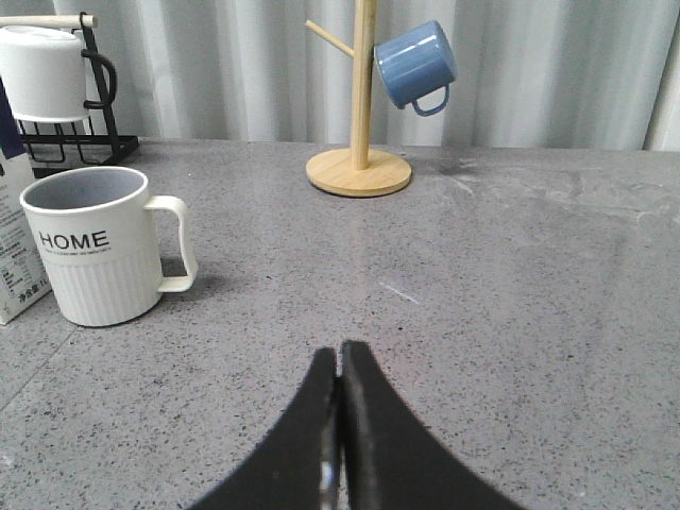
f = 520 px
depth from camera for the surface at column 303, row 213
I need it in mm.
550
depth from camera for the surface at column 71, row 37
I need it in mm.
559
depth from camera for the surface at column 409, row 91
I need it in mm.
537
depth from camera for the surface at column 92, row 232
I need it in mm.
345
depth from camera for the surface at column 664, row 236
I need it in mm.
498
depth from camera for the surface at column 219, row 139
I need it in mm.
770
Checking: how far is the surface at column 62, row 294 from my camera right now? I need it in mm.
372
